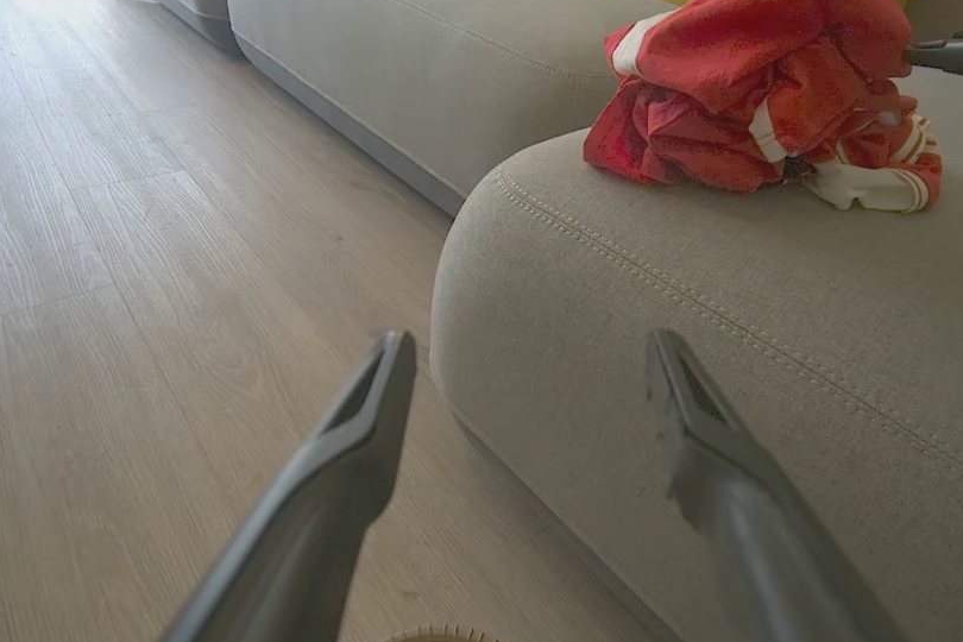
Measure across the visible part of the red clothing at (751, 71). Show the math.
Real size ~ 19.0 cm
Endpoints: (608, 59), (891, 84)
Size in pixels = sqrt((891 - 608)**2 + (84 - 59)**2) = 284 px
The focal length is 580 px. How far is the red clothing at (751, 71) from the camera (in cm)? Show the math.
Distance = focal length * real size / size in pixels = 580 * 19.0 / 284 = 38.8 cm
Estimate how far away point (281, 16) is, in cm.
119.0
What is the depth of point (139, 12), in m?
1.819
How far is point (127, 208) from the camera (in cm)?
94.1
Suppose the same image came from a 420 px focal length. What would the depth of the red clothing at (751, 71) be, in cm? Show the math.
Distance = focal length * real size / size in pixels = 420 * 19.0 / 284 = 28.1 cm
